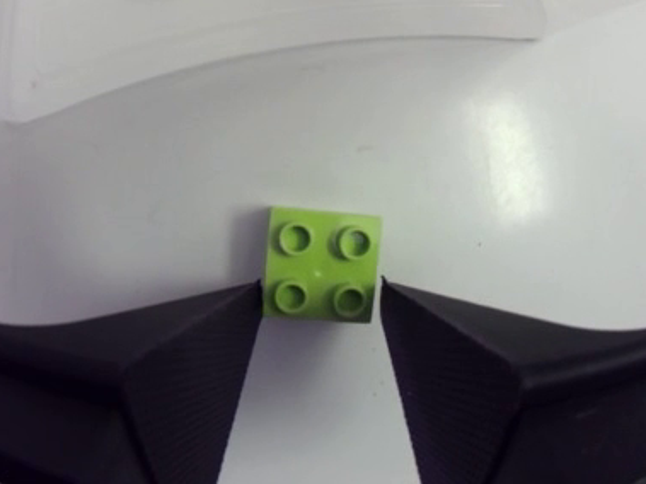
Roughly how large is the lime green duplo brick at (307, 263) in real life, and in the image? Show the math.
Physical span ≈ 3.0 cm
Endpoints: (267, 260), (375, 270)
Span in the image = √((375 − 267)² + (270 − 260)²) = 108 px
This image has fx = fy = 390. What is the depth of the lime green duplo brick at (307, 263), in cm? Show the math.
Distance from the camera = focal length × physical span / span in the image = 390 × 3.0 / 108 = 10.8 cm
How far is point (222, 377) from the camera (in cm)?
7.4
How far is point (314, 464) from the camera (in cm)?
12.2
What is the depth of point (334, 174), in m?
0.12
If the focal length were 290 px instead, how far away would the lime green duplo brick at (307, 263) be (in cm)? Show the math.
Distance from the camera = focal length × physical span / span in the image = 290 × 3.0 / 108 = 8.1 cm
